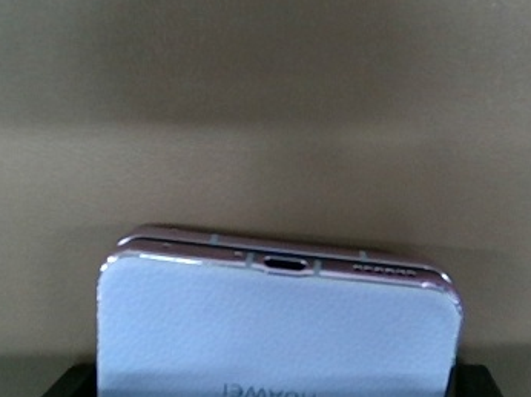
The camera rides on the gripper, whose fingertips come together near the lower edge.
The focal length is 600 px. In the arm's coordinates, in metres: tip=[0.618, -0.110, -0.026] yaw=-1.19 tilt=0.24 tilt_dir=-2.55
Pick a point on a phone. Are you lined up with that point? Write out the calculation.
Phone: at (273, 373)
Going straight down, the gripper lands at: (280, 378)
Error right in the image ~ 0.000 m
Error up in the image ~ 0.027 m
Image right, in the arm's axes = (cos(yaw), sin(yaw)) = (cos(-1.19), sin(-1.19)) = (0.372, -0.928)
Image up, in the arm's axes = (-sin(yaw), cos(yaw)) = (0.928, 0.372)
Move = error right * image right + error up * image up = 0.000 * (0.372, -0.928) + 0.027 * (0.928, 0.372) = (0.025, 0.010) m
Goal = tip + move = (0.618, -0.110) + (0.025, 0.010) = (0.643, -0.100) m
Distance to move = sqrt(0.025**2 + 0.010**2) = 0.027 m
Lined up (within 0.02 m)? 0.027 >= 0.02, so no
